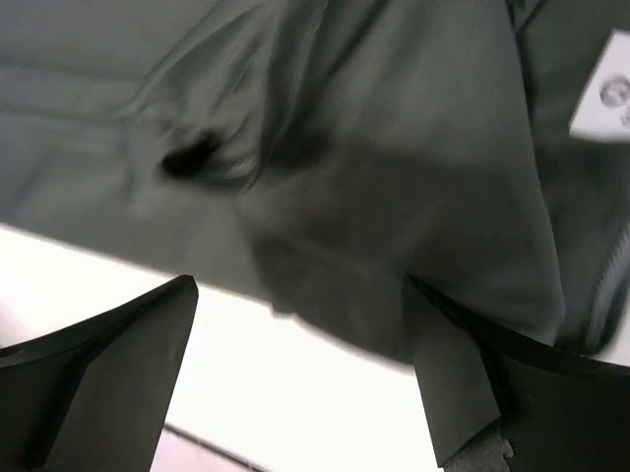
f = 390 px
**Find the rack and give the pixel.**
I can't spot any rack.

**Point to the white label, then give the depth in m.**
[602, 98], 0.106 metres

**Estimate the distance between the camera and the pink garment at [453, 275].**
I don't see the pink garment anywhere in the frame.

